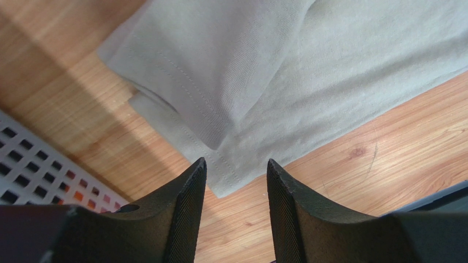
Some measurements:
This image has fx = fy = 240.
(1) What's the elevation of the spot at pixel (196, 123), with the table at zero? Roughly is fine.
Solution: Its height is 2 cm.
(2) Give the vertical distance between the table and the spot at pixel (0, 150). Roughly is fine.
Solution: Its height is 4 cm.
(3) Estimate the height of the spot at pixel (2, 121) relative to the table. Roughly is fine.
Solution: It's 2 cm up.
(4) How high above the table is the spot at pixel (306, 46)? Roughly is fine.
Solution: It's 0 cm up.
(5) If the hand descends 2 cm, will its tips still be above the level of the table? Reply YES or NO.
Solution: YES
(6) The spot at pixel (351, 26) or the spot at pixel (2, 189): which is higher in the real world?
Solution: The spot at pixel (2, 189) is higher.
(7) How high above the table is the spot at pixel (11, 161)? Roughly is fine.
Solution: It's 4 cm up.
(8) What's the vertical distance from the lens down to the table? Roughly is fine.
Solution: It's 16 cm up.
